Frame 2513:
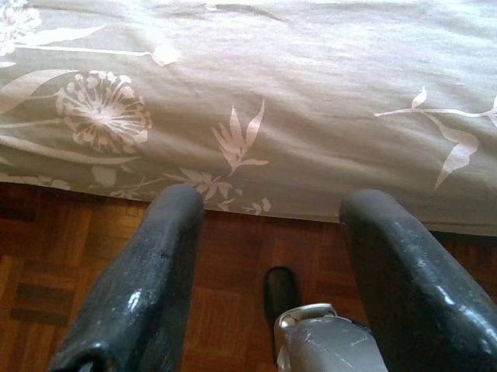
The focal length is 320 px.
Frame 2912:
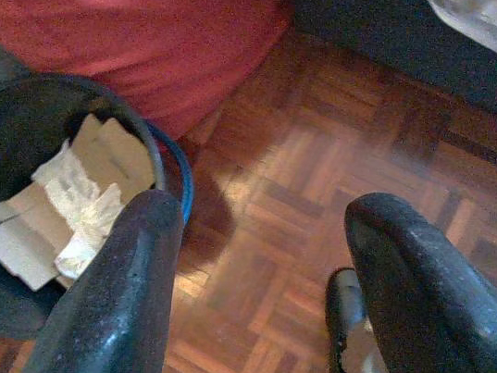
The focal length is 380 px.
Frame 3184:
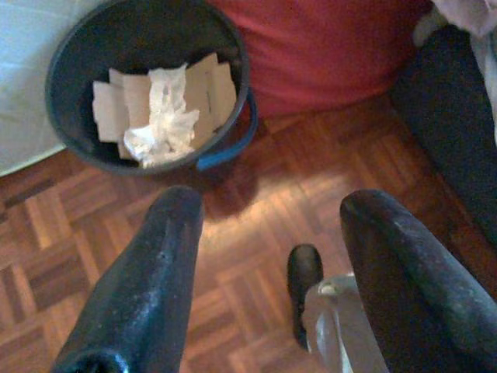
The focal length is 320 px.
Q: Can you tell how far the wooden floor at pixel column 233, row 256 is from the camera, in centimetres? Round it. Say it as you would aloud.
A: Sixty-five centimetres
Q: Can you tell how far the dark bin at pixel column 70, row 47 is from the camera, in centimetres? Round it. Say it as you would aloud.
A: Forty-eight centimetres
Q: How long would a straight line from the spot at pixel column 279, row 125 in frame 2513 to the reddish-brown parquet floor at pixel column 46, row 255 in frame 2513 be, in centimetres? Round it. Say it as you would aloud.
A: Sixty-six centimetres
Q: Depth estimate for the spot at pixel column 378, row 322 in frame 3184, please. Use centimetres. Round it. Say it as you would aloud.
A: Eight centimetres
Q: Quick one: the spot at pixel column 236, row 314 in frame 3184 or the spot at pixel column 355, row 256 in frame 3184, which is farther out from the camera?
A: The spot at pixel column 236, row 314 in frame 3184
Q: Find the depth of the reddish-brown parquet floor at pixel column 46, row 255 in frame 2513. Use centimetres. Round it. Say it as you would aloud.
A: Sixty-eight centimetres
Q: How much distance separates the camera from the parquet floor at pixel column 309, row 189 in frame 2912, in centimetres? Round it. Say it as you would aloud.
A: Sixty-seven centimetres
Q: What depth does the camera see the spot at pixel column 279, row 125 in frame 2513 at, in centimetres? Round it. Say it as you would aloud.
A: Twenty-eight centimetres
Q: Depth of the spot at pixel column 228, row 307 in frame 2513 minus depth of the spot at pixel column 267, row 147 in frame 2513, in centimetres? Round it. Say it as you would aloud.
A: Thirty-seven centimetres
